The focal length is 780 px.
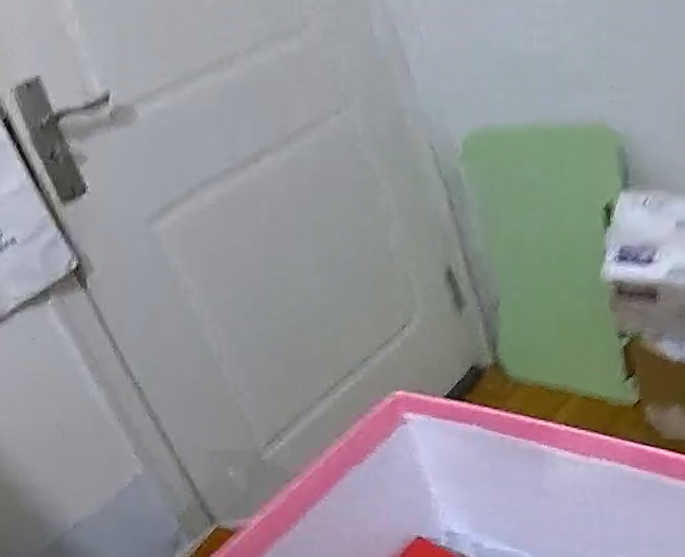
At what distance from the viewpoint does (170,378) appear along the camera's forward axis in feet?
4.29

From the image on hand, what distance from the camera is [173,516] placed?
1.33 m

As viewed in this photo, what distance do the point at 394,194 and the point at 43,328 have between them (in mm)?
769

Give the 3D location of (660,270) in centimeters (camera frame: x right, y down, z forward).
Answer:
(48.5, -2.7, 115.5)

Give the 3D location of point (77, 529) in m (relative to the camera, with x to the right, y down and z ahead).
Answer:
(-0.445, 0.400, 1.214)

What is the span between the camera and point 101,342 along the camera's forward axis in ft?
4.02

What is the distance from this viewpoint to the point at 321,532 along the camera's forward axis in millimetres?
335

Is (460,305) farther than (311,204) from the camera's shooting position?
Yes

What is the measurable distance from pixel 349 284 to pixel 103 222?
535mm

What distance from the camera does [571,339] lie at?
161.0cm

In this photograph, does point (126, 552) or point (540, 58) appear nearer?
point (126, 552)

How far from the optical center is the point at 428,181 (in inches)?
66.66

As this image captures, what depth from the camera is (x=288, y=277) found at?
57.46 inches

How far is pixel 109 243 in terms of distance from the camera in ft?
4.00

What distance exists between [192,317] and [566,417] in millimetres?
799

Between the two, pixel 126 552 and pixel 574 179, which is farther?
pixel 574 179

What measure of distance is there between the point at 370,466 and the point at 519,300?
1.38 m
